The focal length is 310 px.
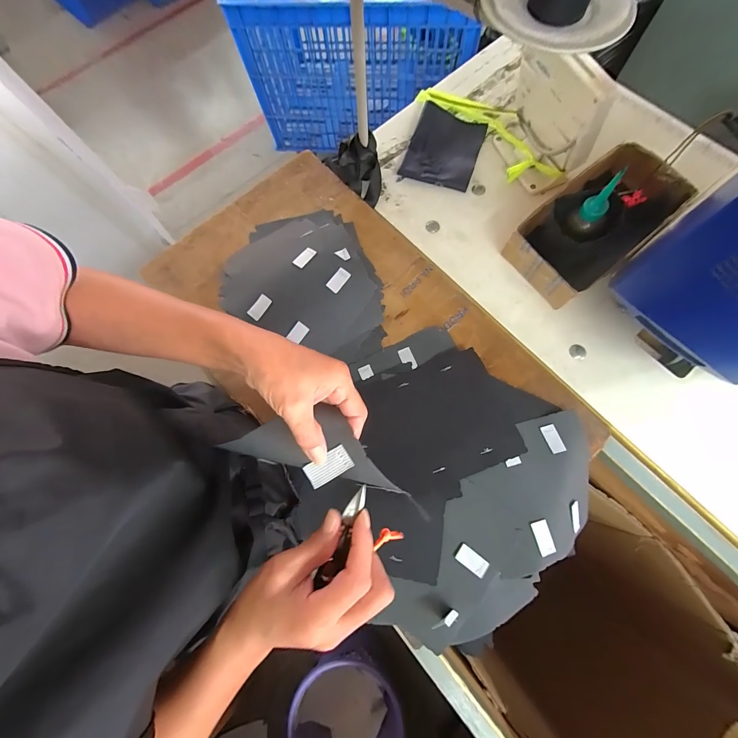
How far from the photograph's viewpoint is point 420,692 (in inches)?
40.80

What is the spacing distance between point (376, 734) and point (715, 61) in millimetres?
2440

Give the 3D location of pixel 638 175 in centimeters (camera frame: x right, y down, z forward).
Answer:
(45.5, -32.7, 52.6)

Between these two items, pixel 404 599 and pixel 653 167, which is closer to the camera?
pixel 404 599

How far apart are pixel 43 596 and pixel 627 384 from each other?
634 millimetres

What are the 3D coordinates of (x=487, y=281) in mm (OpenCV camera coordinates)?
(200, -147, 523)

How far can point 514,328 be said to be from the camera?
1.637 ft

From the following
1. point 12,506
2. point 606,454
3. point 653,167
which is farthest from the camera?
point 653,167

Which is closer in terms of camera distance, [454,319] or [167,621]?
[167,621]

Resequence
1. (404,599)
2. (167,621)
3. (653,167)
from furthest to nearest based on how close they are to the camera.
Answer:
(653,167) > (404,599) > (167,621)

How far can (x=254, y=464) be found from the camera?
369 mm

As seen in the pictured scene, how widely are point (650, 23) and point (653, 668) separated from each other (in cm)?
202.2

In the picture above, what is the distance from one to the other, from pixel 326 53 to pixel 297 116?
38.2cm

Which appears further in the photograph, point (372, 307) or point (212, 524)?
point (372, 307)

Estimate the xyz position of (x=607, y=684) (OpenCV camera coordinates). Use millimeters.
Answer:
(508, 673, 664)

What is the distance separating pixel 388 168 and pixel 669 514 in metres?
0.723

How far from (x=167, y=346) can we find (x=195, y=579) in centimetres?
17.1

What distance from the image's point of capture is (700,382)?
18.46 inches

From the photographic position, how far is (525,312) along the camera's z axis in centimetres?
50.5

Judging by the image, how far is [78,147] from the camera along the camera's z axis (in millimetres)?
1015

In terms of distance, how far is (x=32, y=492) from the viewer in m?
0.132

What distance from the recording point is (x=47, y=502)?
136mm

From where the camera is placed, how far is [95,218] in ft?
3.538
